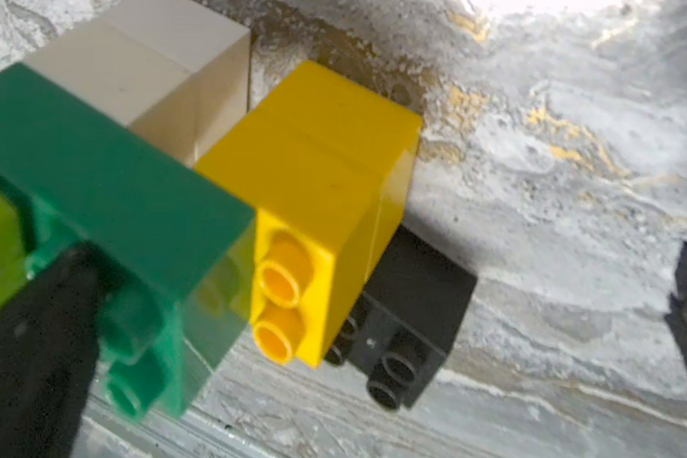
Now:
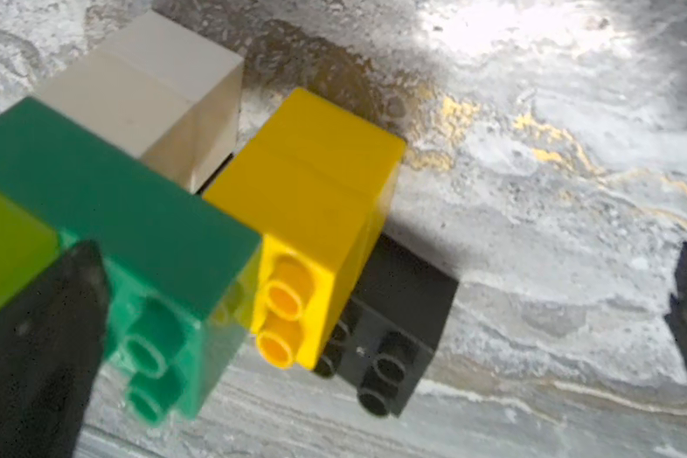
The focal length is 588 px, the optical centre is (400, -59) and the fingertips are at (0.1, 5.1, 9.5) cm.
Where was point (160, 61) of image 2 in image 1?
[158, 31]
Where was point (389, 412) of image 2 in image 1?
[401, 406]
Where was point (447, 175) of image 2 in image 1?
[458, 168]
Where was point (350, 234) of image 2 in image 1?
[355, 214]
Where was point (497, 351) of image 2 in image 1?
[517, 349]
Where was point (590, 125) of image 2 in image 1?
[612, 123]
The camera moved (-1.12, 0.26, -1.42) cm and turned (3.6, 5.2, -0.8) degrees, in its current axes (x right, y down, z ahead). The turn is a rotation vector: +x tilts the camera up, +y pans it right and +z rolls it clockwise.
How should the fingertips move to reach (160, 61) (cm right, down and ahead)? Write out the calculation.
Same point in image 1: (158, 31)
Lens distortion: small
Without the rotation = (158, 31) rotated by (-3.6, -5.2, 0.8) degrees = (88, 70)
Shift in x = 88 - 160 = -72 px
Pixels from centre = 88 - 400 = -312 px
Depth = (focal length * move right - pixels from centre * move ahead) / shift = (588 * (-1.12) - (-312) * (-1.42)) / (-72) = (-658.56 - 443.04) / (-72) = -1101.6 / (-72) = 15.3 cm
Right of the camera: about -6.3 cm
Down from the camera: about 2.9 cm
Offset = (right, down, depth) - fingertips = (-6.3, 2.9, 15.3) - (0.1, 5.1, 9.5) = (-6.4, -2.2, 5.8) cm
Is that point where the fingertips would close? no
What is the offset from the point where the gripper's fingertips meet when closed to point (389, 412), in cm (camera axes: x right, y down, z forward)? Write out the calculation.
Same point in image 1: (401, 406)
Lens distortion: small
Without the rotation = (401, 406) rotated by (-3.6, -5.2, 0.8) degrees = (339, 471)
Shift in y = 471 - 412 = 59 px
Pixels from centre = 471 - (-59) = 530 px
Depth = (focal length * move down - pixels from centre * move ahead) / shift = (588 * 0.26 - 530 * (-1.42)) / 59 = (152.88 - (-752.6)) / 59 = 905.48 / 59 = 15.3 cm
Right of the camera: about -0.3 cm
Down from the camera: about 11.5 cm
Offset = (right, down, depth) - fingertips = (-0.3, 11.5, 15.3) - (0.1, 5.1, 9.5) = (-0.4, 6.4, 5.8) cm
Is that point where the fingertips would close? no
